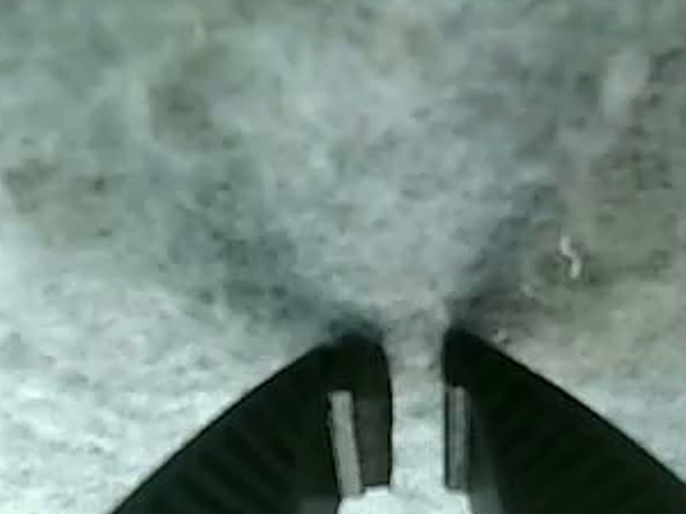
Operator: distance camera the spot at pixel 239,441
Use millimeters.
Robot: 111 millimeters.
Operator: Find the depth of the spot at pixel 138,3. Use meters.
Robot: 0.085 meters.
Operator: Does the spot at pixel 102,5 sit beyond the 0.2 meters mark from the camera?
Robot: No.
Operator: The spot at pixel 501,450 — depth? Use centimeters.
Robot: 11.0 centimeters.
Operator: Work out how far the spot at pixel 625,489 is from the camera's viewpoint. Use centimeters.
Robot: 9.9 centimeters.
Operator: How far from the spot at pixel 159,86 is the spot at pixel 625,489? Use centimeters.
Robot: 5.7 centimeters.
